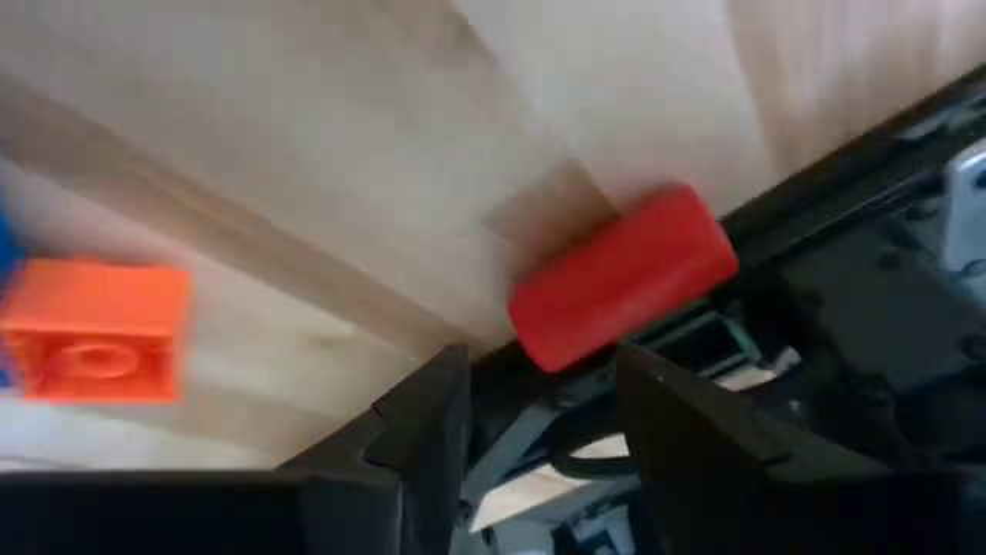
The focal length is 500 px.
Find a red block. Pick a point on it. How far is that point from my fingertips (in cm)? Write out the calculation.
Where the fingertips would meet: pixel (548, 366), depth ≈ 10.9 cm
Red block: pixel (617, 278), depth ≈ 13.8 cm
Ahead = object depth − fingertip depth = 13.8 − 10.9 = 2.9 cm
Right of the fingertips ≈ 2.2 cm
Down from the fingertips ≈ -1.9 cm
Distance = √(ahead² + right² + down²) = √(2.9² + 2.2² + (-1.9)²) = 4.1 cm
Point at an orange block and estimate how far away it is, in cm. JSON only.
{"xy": [93, 332], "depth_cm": 10.8}
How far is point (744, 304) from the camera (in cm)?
15.0
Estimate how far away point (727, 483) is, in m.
0.064
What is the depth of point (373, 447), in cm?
6.4
